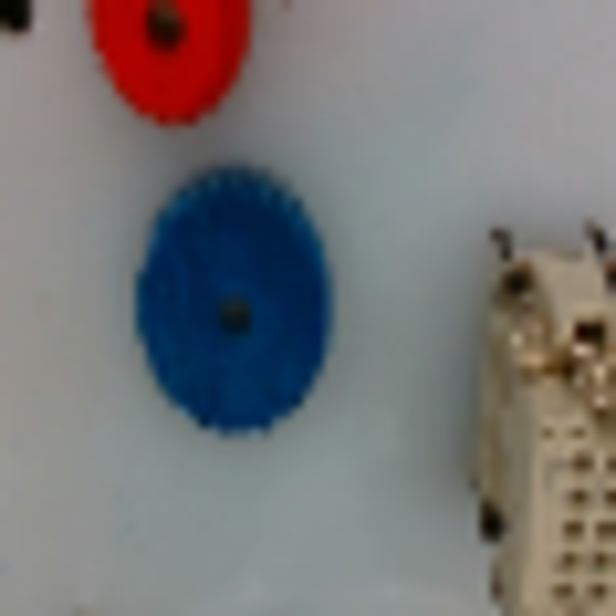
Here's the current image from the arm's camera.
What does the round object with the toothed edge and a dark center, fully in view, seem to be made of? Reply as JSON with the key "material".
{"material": "plastic"}
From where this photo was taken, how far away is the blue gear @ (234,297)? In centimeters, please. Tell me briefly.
The distance between the lens and the blue gear @ (234,297) is 30.1 cm.
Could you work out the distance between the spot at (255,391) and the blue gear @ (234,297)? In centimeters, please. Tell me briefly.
The distance of the spot at (255,391) from the blue gear @ (234,297) is about 3.9 cm.
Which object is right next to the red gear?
the blue gear
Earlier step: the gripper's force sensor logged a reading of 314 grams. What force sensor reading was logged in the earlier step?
314 grams
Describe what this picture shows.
A blurry view of a pale surface with a blue gear, part of a red gear above it, and a beige object with rows of small holes at the right edge.
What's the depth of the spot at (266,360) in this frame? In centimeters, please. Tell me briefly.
In camera coordinates, the spot at (266,360) has a depth of 30.7 cm.
